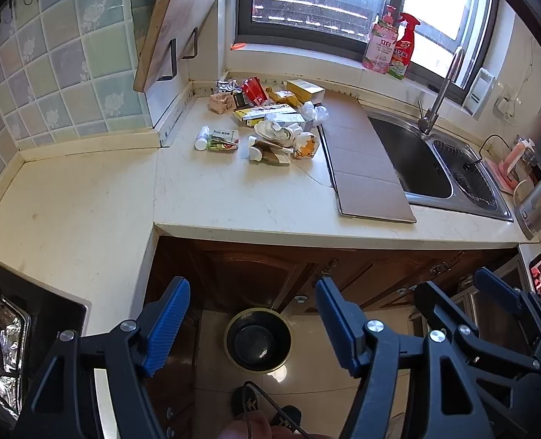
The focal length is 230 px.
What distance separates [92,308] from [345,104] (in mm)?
778

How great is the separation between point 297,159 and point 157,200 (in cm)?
27.0

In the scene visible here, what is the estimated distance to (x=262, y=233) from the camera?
0.34 metres

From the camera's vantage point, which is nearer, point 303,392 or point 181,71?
point 181,71

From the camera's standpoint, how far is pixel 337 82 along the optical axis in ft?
2.14

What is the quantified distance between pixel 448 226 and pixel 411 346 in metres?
0.48

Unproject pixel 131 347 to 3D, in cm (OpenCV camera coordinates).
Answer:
(-5.2, 4.9, 6.6)

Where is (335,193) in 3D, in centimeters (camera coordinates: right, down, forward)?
(11.7, -4.7, 39.7)

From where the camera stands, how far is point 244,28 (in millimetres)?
603

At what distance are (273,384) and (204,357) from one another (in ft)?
1.08

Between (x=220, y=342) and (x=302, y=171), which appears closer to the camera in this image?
(x=302, y=171)

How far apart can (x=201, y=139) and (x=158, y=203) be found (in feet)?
0.50

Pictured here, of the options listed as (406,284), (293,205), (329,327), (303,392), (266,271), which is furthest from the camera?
(303,392)

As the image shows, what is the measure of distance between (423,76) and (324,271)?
94.9 centimetres

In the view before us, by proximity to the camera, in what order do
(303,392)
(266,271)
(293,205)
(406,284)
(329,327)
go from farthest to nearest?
(303,392) > (406,284) > (266,271) > (293,205) > (329,327)

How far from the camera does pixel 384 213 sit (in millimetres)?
376

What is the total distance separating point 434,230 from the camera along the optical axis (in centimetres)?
38.7

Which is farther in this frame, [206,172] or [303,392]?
[303,392]

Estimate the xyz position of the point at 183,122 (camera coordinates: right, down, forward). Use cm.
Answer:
(-20.4, -23.1, 48.0)

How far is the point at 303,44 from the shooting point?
64.5cm

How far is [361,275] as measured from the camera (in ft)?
1.74

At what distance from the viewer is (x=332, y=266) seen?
0.45 m

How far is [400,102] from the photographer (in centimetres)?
68.3
